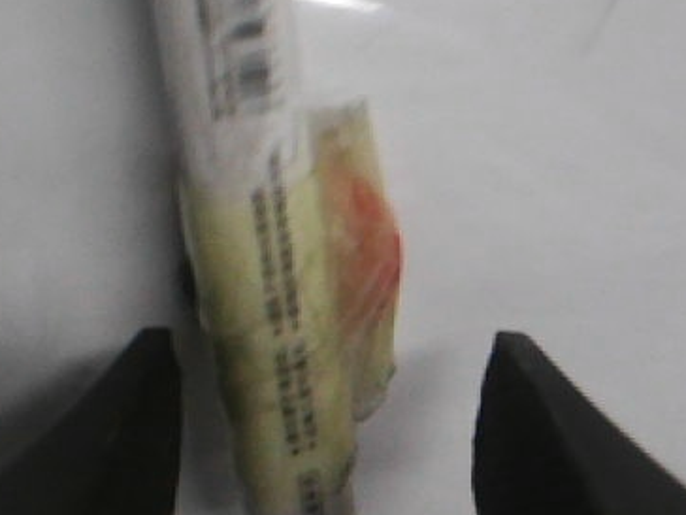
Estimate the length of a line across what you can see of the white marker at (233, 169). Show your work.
Physical size: about 1.4 cm
Opposite edges: (183, 177), (312, 159)
Size in pixels = sqrt((312 - 183)^2 + (177 - 159)^2) = 130 px
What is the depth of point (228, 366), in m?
0.110
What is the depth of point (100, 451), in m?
0.083
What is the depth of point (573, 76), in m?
0.133
